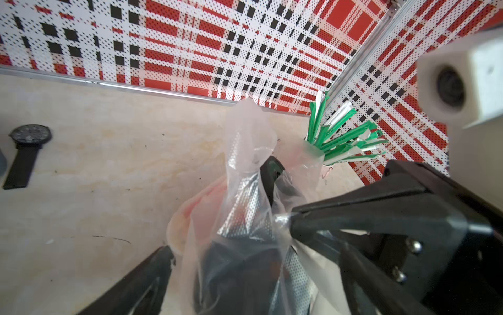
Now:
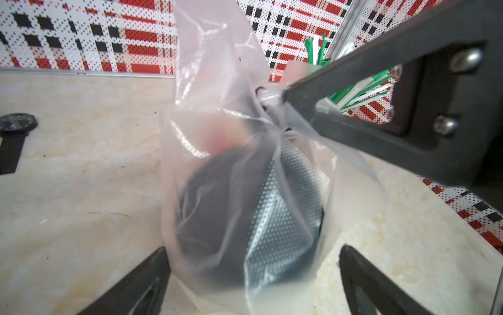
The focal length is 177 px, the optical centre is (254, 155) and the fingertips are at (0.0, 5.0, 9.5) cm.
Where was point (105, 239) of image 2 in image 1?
[106, 265]
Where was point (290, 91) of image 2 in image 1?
[297, 219]
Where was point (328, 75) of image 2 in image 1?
[325, 220]
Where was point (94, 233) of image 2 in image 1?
[96, 258]
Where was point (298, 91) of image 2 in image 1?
[303, 221]
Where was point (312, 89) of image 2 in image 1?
[313, 223]
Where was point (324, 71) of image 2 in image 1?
[322, 209]
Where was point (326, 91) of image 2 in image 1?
[324, 227]
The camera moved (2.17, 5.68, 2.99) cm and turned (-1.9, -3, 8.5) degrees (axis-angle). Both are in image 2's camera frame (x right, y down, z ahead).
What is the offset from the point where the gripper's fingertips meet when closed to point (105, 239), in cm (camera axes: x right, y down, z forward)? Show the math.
Same point in image 1: (106, 265)
Lens distortion: small
Without the rotation = (106, 265) rotated by (1.9, 3, -8.5) degrees = (140, 272)
Disparity in x = 140 - 105 = 35 px
Pixels from centre = 140 - 254 = -114 px
Depth = (focal length * move right - pixels from centre * move ahead) / disparity = (177 * 2.17 - (-114) * 2.99) / 35 = (384.09 - (-340.86)) / 35 = 724.95 / 35 = 20.7 cm
Right of the camera ~ -17.4 cm
Down from the camera ~ 9.2 cm
From the fingertips = (right, down, depth) - fingertips = (-17.4, 9.2, 20.7) - (0.0, 5.0, 9.5) = (-17.4, 4.2, 11.2) cm
Between the fingers? no
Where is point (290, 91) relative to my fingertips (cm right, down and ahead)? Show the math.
Same point in image 1: (297, 219)
Lens distortion: small, but non-square pixels can throw off triangulation
Depth by eye ~ 8.6 cm
Right of the camera ~ 1.8 cm
Down from the camera ~ -2.9 cm
From the fingertips = (right, down, depth) - fingertips = (1.8, -2.9, 8.6) - (0.0, 5.0, 9.5) = (1.8, -7.9, -0.9) cm
Between the fingers? no
